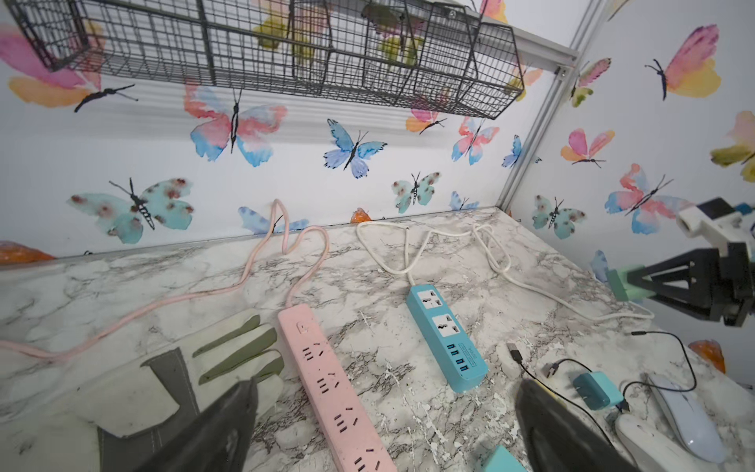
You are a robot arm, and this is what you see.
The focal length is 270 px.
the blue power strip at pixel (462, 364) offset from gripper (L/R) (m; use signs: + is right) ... 0.11
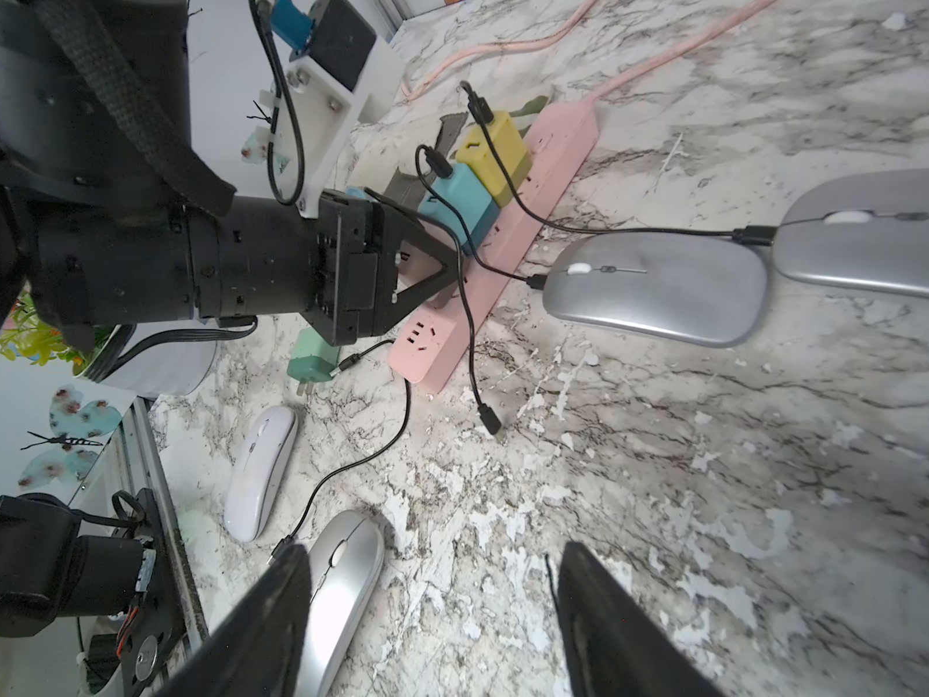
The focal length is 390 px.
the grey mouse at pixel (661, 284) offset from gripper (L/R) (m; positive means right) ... 0.13
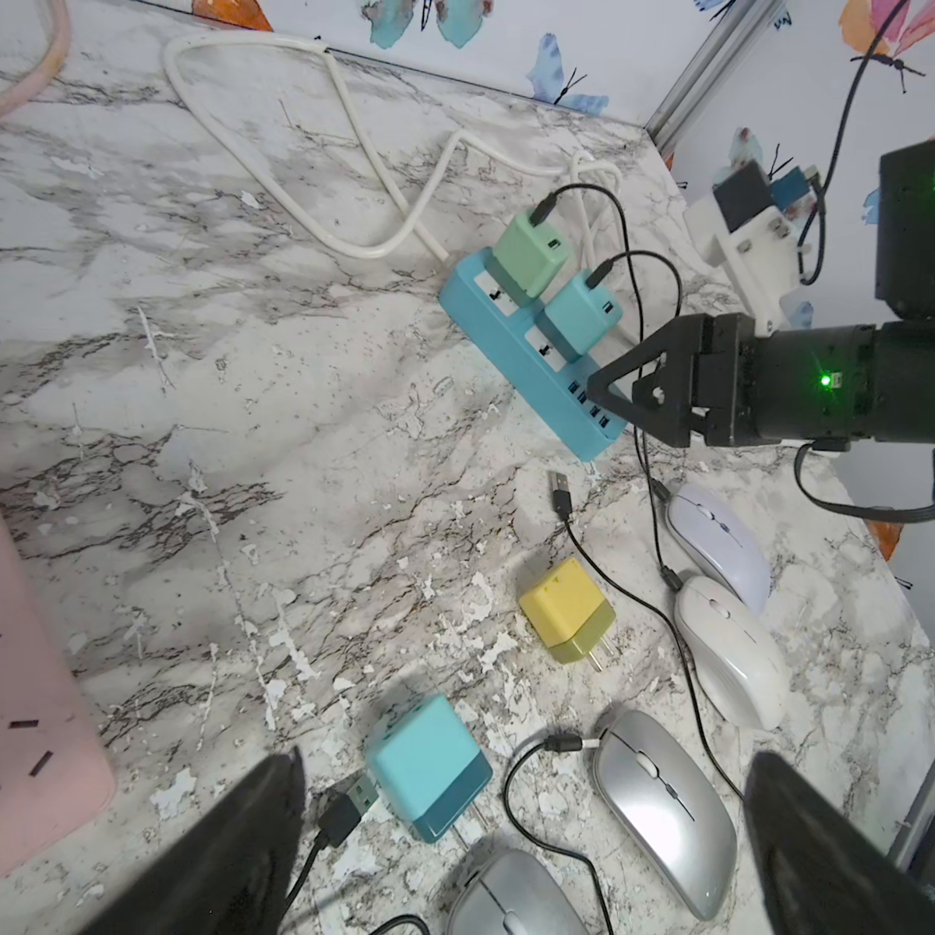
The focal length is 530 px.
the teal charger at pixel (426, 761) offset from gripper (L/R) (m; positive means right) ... -0.04
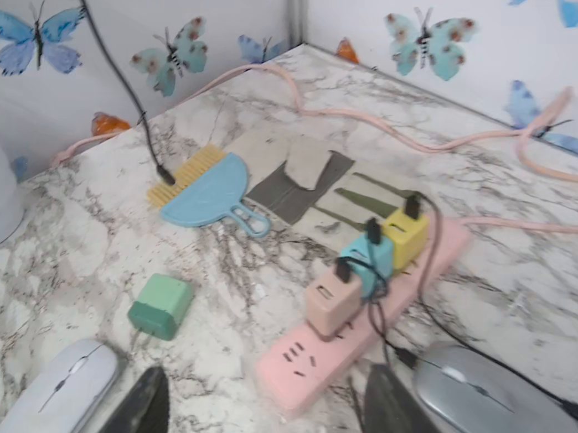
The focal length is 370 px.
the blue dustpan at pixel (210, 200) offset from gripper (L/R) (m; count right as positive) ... -0.06
